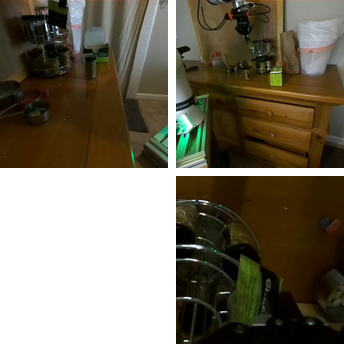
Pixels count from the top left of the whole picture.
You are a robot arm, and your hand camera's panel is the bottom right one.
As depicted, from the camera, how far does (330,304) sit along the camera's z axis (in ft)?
1.672

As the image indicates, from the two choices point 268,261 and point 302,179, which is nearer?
point 302,179

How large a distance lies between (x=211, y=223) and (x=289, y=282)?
181 mm

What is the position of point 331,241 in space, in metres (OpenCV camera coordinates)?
(0.110, -0.028, 0.455)

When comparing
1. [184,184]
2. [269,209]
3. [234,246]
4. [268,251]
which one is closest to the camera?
[234,246]

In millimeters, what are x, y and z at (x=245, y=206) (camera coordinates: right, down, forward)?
(-21, -76, 403)

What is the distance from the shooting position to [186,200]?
36.2 cm

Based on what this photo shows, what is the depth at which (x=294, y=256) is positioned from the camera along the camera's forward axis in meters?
0.459

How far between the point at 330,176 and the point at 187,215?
20.2 centimetres

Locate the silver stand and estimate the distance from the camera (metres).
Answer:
(191, 246), 0.273 metres

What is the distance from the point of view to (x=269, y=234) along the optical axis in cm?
43.2

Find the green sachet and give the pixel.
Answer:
[248,290]

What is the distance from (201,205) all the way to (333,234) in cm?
20.9

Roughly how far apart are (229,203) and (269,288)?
24.2 cm

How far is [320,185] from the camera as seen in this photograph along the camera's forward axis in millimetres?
403

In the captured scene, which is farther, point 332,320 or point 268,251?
point 332,320

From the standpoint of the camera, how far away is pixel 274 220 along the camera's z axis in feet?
1.380

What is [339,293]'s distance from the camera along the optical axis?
50.0 centimetres

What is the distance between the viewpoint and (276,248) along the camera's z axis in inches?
17.58
